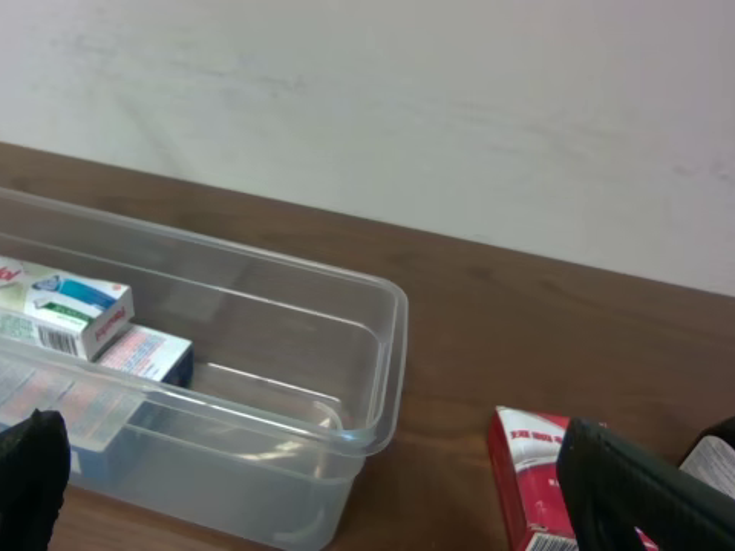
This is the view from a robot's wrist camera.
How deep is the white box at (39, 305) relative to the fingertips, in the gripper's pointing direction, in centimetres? approximately 18.3 centimetres
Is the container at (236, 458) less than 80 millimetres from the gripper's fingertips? no
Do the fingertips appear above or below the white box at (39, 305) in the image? below
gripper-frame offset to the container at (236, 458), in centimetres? 3.4 centimetres left, then 9.3 centimetres down, then 9.2 centimetres forward
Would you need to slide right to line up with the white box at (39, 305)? no
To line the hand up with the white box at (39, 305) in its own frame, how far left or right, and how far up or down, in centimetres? 16.2 centimetres left, then 6.6 centimetres down
